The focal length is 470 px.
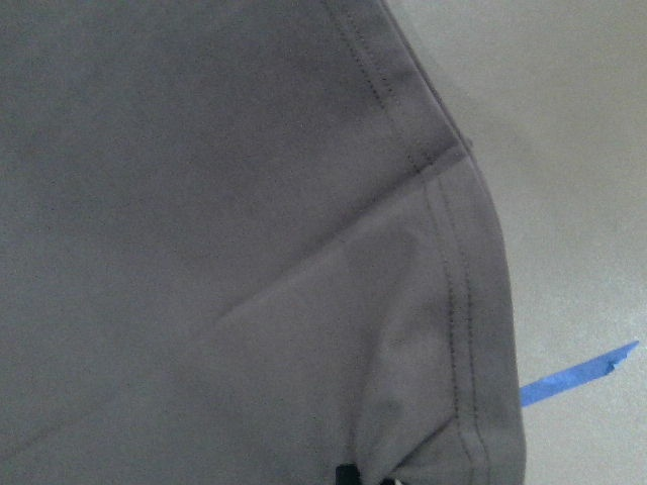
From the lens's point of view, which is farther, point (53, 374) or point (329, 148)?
point (53, 374)

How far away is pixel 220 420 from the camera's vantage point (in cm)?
21.3

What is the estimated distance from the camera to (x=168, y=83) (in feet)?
0.69

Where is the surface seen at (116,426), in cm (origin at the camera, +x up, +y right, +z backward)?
(-8.9, -10.0, -22.4)

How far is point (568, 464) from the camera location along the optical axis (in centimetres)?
22.8

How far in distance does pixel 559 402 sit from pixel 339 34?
19.8cm

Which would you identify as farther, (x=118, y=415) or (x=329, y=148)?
(x=118, y=415)

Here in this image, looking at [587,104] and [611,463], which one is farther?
[611,463]

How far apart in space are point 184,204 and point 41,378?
11.2 cm

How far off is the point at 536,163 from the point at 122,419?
22.5 cm

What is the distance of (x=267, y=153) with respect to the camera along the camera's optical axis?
20.7 centimetres

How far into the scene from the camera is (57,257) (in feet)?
0.73

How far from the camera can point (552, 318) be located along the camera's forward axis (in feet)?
0.71

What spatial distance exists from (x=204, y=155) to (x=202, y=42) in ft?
0.16

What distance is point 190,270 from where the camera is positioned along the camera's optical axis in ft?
0.70

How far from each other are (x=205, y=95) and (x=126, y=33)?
0.05 meters

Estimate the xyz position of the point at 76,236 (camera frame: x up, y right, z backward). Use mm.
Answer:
(2, -118, -222)

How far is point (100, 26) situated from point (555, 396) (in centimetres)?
27.2

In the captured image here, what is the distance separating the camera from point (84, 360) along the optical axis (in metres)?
0.23

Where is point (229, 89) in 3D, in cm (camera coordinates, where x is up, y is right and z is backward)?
(6.7, -4.2, -20.7)

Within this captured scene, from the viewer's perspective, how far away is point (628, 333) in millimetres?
213
